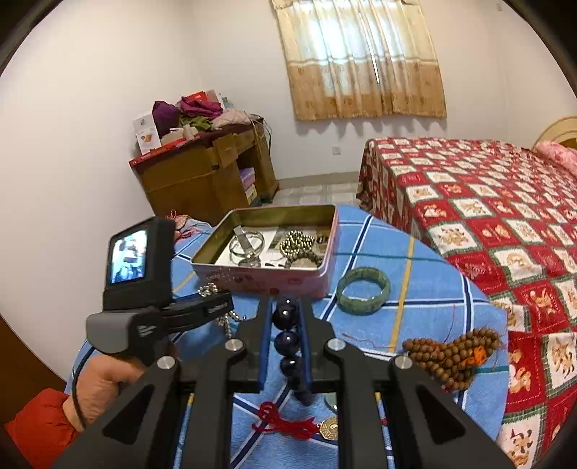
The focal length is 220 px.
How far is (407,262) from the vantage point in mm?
255

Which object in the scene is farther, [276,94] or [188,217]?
[276,94]

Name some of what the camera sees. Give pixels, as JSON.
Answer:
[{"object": "glossy dark purple bead bracelet", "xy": [285, 339]}]

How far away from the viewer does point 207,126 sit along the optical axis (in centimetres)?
131.8

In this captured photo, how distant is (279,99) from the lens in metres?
1.761

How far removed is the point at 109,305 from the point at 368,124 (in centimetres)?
221.8

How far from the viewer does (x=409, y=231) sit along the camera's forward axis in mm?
472

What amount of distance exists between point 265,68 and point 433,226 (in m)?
2.098

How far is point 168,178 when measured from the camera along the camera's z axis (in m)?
1.168

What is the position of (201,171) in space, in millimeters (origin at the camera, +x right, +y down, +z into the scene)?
(-443, -411, 1114)

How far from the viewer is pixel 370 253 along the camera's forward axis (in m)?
0.290

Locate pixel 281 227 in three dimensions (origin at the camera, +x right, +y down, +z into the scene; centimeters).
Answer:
(-0.1, -3.3, 39.9)

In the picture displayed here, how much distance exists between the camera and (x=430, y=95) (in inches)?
51.91

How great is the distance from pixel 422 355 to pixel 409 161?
2.380 feet

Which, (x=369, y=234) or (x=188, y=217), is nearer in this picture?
(x=369, y=234)

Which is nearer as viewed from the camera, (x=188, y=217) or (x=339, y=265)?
(x=339, y=265)

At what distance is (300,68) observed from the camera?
1.505 meters

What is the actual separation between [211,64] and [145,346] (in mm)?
2485
